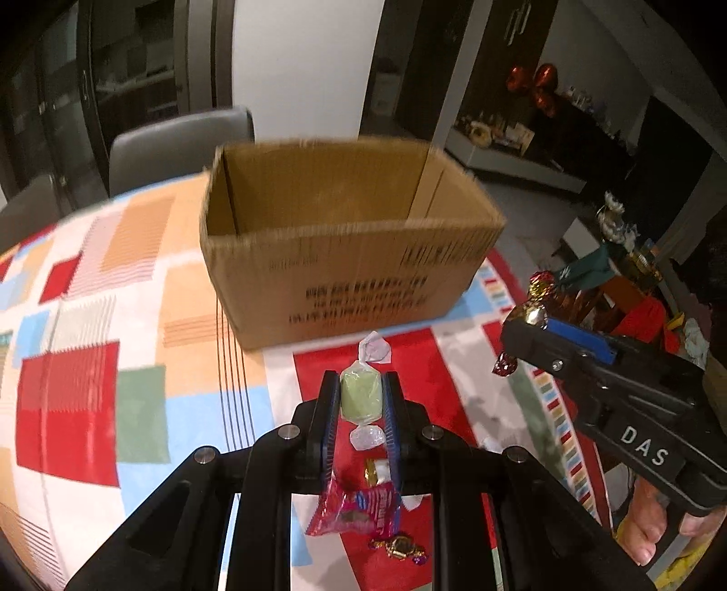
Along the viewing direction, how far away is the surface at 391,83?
248.2 cm

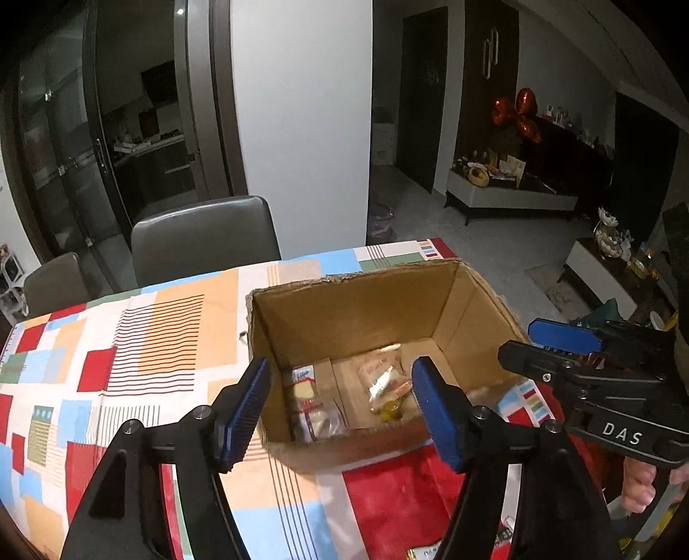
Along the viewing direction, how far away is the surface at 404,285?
28.3 cm

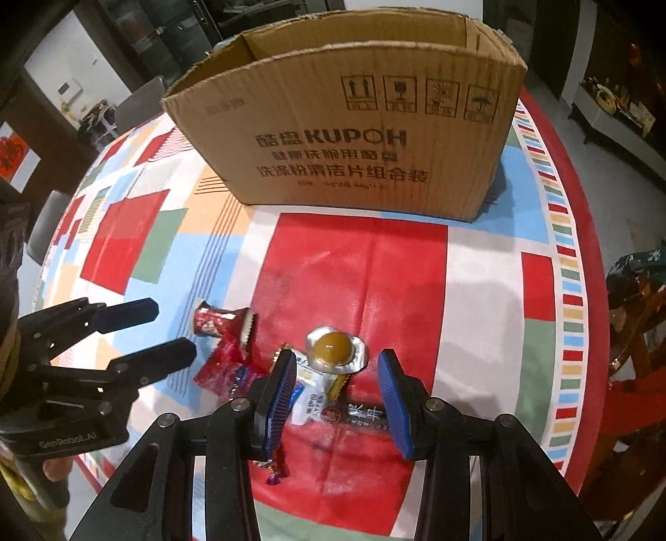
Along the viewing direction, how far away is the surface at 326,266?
21.6 cm

